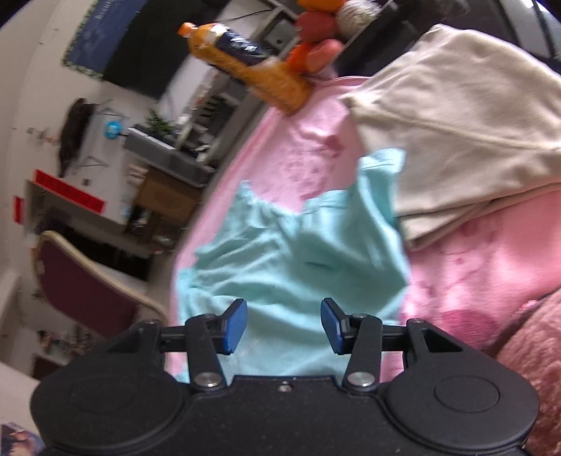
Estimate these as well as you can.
distance from camera to the spot at pixel <297, 321>?
1) 0.26 m 2) 0.15 m
1
Along the viewing direction, how far away is the spot at pixel <391, 47>?
1) 0.61 m 2) 0.35 m
2
Could you estimate how far the spot at pixel <147, 138> is from the camera?
1) 2.02 m 2) 3.46 m
1
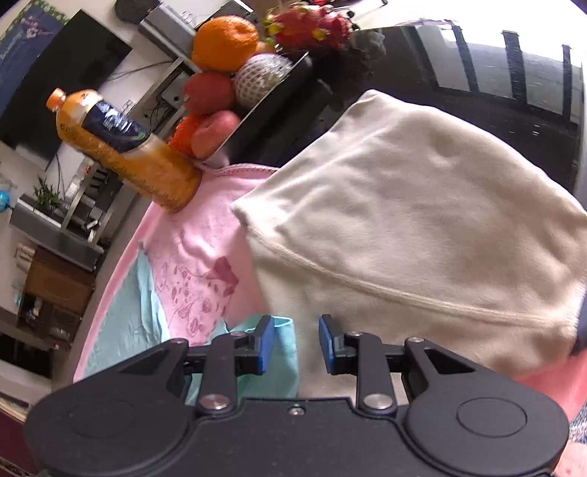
distance from camera to the spot at pixel <506, 102>?
1) 0.18 m 2) 0.13 m
1
Along the viewing direction, how far away is the spot at pixel <95, 114>?
1) 0.29 m 2) 0.46 m
1
Could you estimate how far the spot at pixel <407, 109> is from the camera?
1) 0.18 m 2) 0.75 m 3) 0.37 m
1
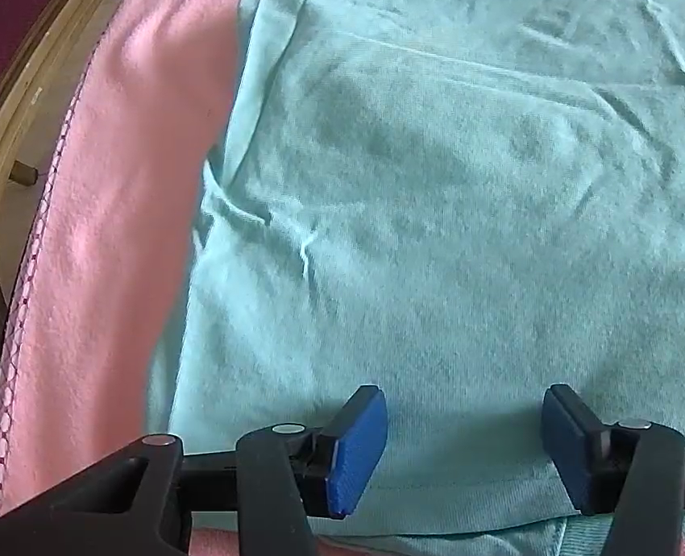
distance from camera to the spot at pixel <480, 278>?
1) 0.18 m 2) 0.37 m
1
Along the viewing direction, how far away is the spot at pixel <619, 29>?
1) 0.22 m 2) 0.36 m
1
Could you estimate how far the spot at pixel <454, 330> is from the camera?
1) 0.09 m 2) 0.17 m
2
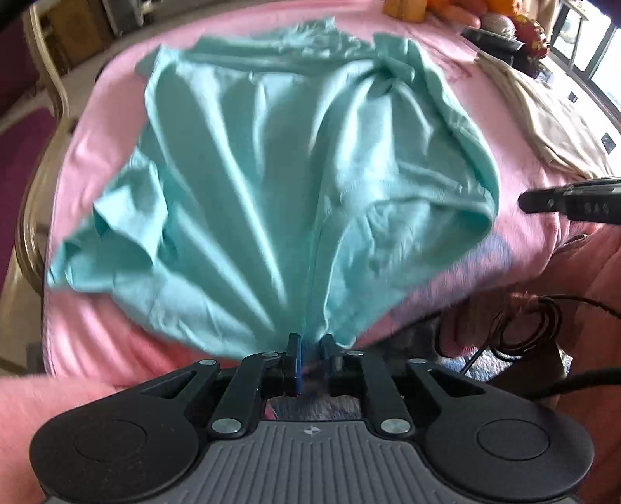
distance from camera to the spot at pixel <542, 166>?
1) 1.11 m 2) 0.52 m 3) 0.24 m 4) 0.11 m
3
Along the viewing direction, how far away is the spot at pixel <389, 157>?
1) 0.22 m 2) 0.34 m
1
Could you estimate how far the spot at pixel <163, 270> is from the camera?
1) 0.18 m 2) 0.40 m 3) 0.27 m
1
